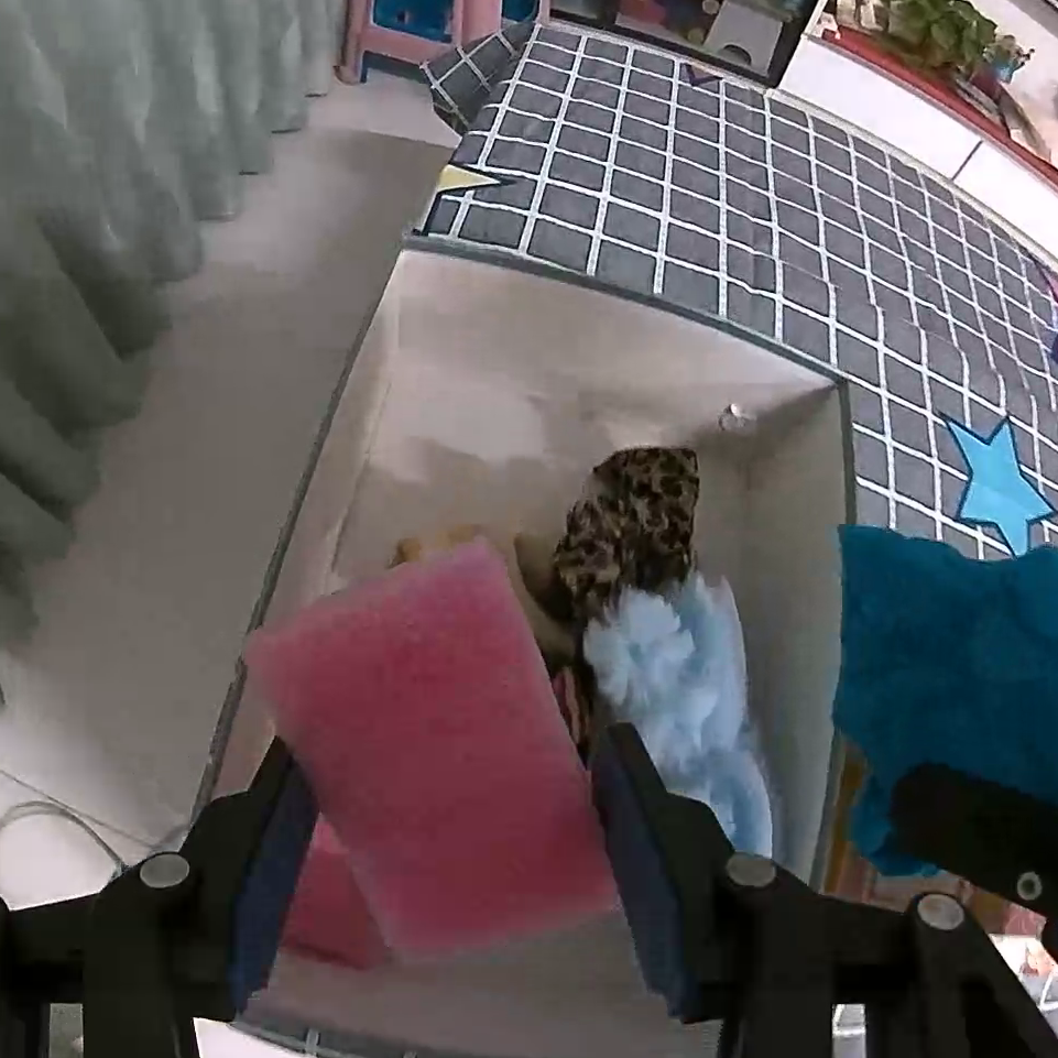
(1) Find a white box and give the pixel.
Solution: <793, 525>
